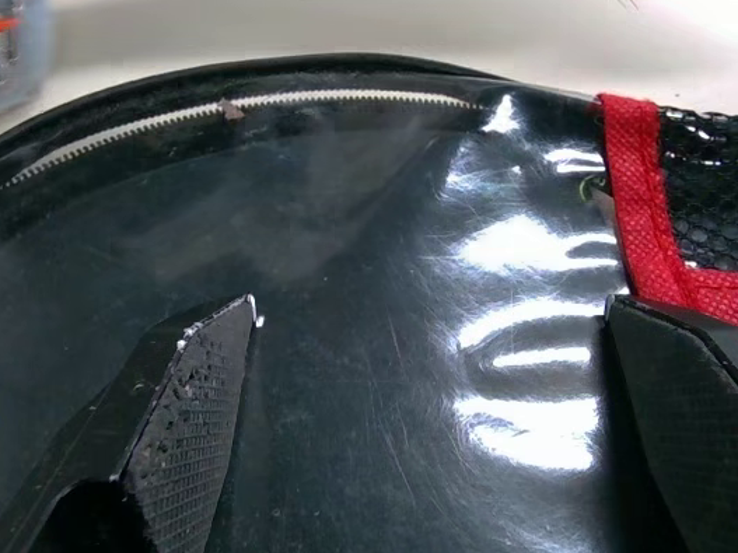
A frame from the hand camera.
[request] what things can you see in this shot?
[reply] there's a shiny dark item with a zip, some black mesh with a red edge, two dark gripper fingers and a pale surface behind.
[request] distance from the surface at <307, 63> to the surface at <485, 297>, in inches? Return JSON.
[reply] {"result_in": 3}
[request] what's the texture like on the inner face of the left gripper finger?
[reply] a fine bumpy grid, worn in places
[request] Who's farther from the camera here, the surface at <485, 297> or the zip teeth located at <294, 97>? Return JSON.
[reply] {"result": "zip teeth located at <294, 97>"}
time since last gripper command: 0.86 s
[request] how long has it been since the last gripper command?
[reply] it's been 0.86 s since the last gripper command.
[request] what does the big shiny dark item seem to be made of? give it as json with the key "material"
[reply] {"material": "glossy plastic or vinyl"}
[request] Are the camera and the surface at <391, 513> more than 6.8 inches apart? Return JSON.
[reply] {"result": false}
